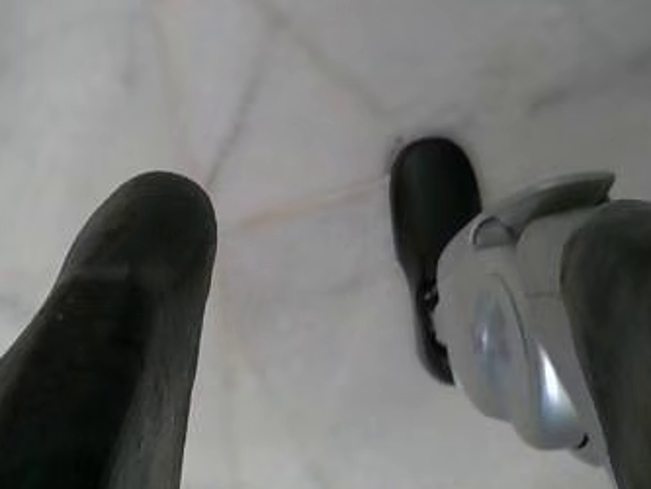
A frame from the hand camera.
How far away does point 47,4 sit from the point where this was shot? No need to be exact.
62cm
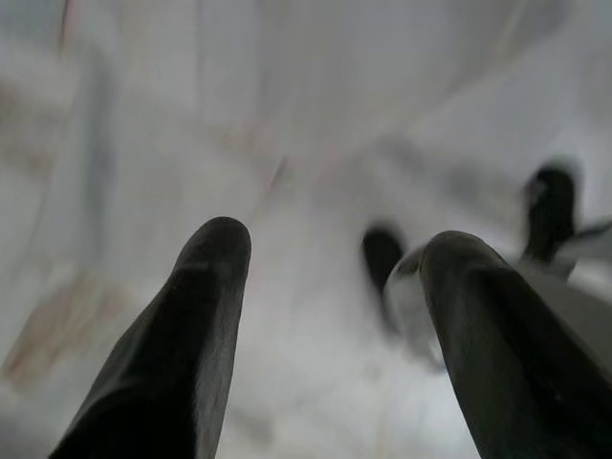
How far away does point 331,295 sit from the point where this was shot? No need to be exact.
66cm
